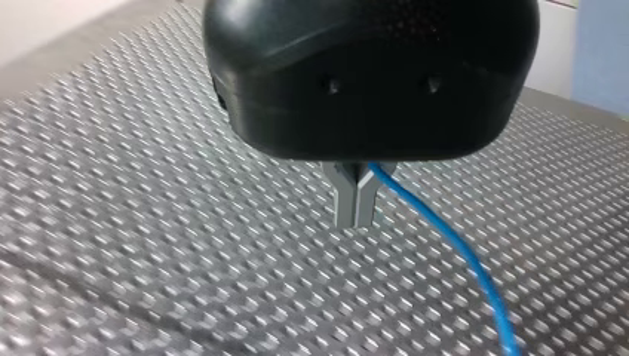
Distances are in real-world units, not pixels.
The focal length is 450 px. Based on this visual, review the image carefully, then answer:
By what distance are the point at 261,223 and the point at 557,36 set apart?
90.0 centimetres

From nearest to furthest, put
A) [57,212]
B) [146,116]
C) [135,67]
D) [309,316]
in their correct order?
[309,316] → [57,212] → [146,116] → [135,67]

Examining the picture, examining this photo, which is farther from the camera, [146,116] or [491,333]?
[146,116]

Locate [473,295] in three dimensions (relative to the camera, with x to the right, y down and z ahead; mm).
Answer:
(115, 78, 338)

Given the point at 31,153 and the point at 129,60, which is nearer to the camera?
the point at 31,153

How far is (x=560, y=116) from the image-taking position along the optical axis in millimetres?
599

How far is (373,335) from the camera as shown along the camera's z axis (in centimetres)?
29.5

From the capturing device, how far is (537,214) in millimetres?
428

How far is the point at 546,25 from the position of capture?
981 millimetres

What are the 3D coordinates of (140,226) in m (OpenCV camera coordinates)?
(-0.130, 0.025, 0.327)

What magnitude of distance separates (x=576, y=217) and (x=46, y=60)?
1.821 ft

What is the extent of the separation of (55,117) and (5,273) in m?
0.17

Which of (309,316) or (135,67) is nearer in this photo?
(309,316)

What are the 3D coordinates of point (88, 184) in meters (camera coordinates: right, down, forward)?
(-0.178, -0.006, 0.348)

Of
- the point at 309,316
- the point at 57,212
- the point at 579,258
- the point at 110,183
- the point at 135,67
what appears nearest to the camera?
the point at 309,316

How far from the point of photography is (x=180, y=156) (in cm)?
39.4

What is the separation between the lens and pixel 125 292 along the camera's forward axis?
28.5 centimetres

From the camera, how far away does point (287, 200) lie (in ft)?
1.24

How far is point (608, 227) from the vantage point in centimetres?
43.4

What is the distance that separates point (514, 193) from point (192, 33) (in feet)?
1.42

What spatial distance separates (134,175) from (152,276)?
0.10 meters

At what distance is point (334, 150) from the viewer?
0.09 metres

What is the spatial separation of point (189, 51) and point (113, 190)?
0.839 feet
